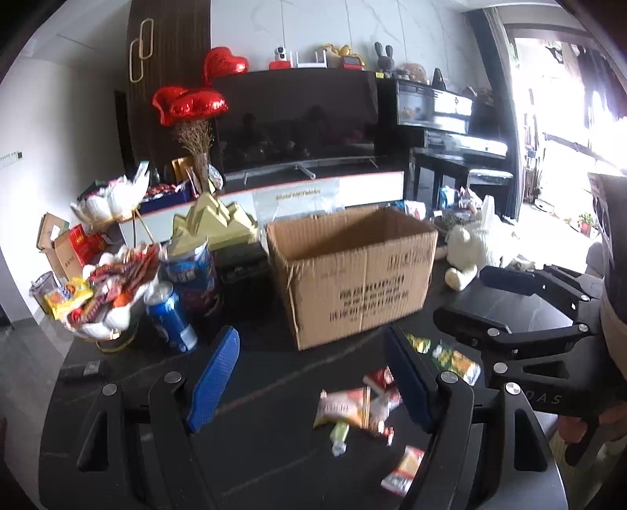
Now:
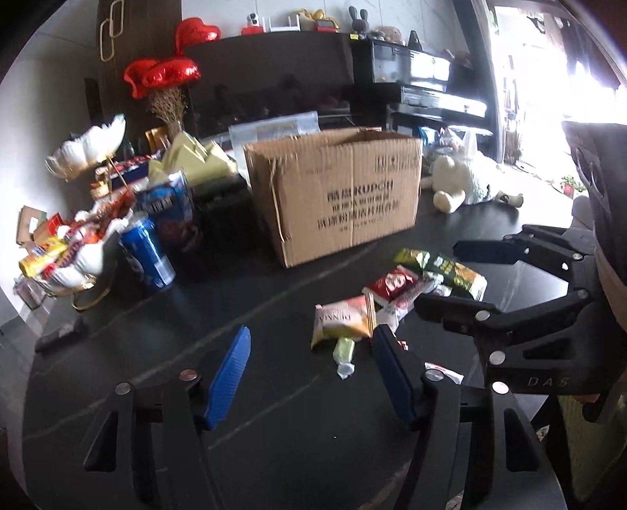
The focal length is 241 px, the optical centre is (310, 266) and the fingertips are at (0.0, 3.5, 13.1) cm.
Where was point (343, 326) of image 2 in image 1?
[340, 417]
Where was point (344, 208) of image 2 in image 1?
[355, 303]
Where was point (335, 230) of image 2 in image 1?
[345, 320]
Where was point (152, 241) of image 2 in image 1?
[177, 314]
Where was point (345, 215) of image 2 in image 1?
[356, 309]
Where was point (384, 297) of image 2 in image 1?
[380, 387]
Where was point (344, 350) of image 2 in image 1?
[339, 433]
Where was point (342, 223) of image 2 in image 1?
[352, 314]
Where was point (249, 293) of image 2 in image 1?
[264, 369]
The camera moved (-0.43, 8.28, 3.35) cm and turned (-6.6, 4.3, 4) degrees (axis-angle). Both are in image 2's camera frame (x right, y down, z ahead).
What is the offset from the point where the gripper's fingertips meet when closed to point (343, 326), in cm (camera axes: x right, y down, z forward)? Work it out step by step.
In image 1: (340, 417)
Lens distortion: too large to triangulate
Depth by eye ≈ 21.9 cm
Right of the camera = (x - centre x) · depth / focal length = (343 - 310) · 21.9 / 241 = 3.0 cm
Down from the camera = (y - centre y) · depth / focal length = (326 - 266) · 21.9 / 241 = 5.5 cm
From the fingertips = (right, down, depth) - fingertips = (3.0, 5.5, 21.9) - (0.0, 3.5, 13.1) = (3.0, 2.0, 8.8) cm
Between the fingers? no
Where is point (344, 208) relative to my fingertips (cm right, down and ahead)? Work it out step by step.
In image 1: (355, 303)
Lens distortion: small
Without the rotation = (355, 303) rotated by (6.6, -4.3, -4) degrees = (338, 272)
Shift in y = 272 - 208 = 64 px
Pixels from centre = 272 - 266 = 6 px
Depth = (focal length · move down - pixels from centre · move ahead) / shift = (241 · 8.28 - 6 · 3.35) / 64 = (1995.48 - 20.1) / 64 = 1975.38 / 64 = 30.9 cm
Right of the camera ≈ 4.4 cm
Down from the camera ≈ -7.6 cm
From the fingertips = (right, down, depth) - fingertips = (4.4, -7.6, 30.9) - (0.0, 3.5, 13.1) = (4.4, -11.1, 17.8) cm
Between the fingers? no
